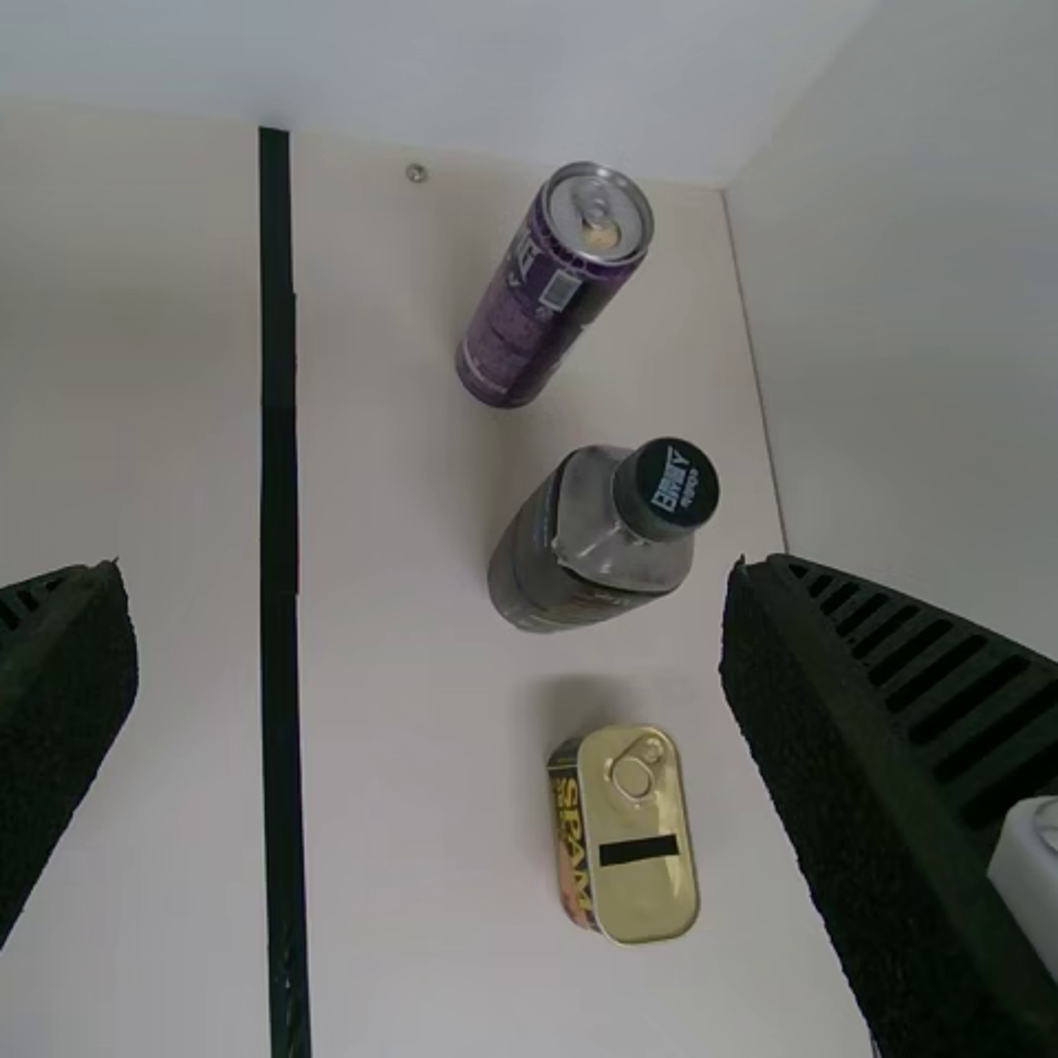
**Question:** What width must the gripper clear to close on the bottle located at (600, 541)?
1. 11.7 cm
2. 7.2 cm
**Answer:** 2

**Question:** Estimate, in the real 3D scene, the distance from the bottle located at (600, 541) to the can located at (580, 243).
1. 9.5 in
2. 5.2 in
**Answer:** 2

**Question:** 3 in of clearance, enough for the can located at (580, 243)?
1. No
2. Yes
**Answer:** 2

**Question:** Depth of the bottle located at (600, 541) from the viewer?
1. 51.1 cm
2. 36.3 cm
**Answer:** 2

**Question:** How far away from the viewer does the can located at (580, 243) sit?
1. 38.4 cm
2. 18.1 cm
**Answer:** 1

